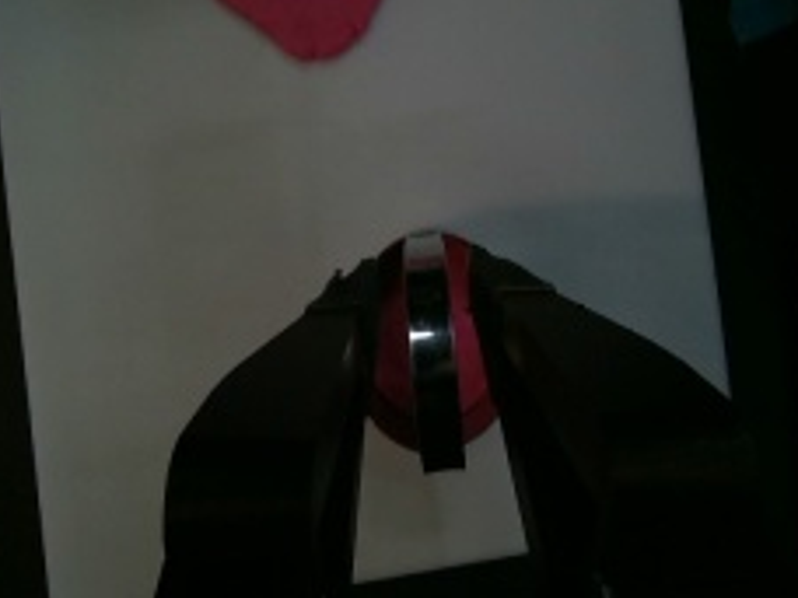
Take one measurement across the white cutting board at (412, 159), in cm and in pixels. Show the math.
Actual size ~ 23.7 cm
Opposite edges: (8, 202), (690, 130)
Size in the image = sqrt((690 - 8)**2 + (202 - 130)**2) = 686 px
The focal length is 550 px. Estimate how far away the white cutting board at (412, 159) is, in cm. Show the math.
Depth = focal length * actual size / size in the image = 550 * 23.7 / 686 = 19.0 cm
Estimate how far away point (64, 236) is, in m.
0.192
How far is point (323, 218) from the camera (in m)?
0.188
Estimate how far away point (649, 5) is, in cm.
18.3
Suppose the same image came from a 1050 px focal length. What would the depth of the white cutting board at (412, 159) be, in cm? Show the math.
Depth = focal length * actual size / size in the image = 1050 * 23.7 / 686 = 36.3 cm
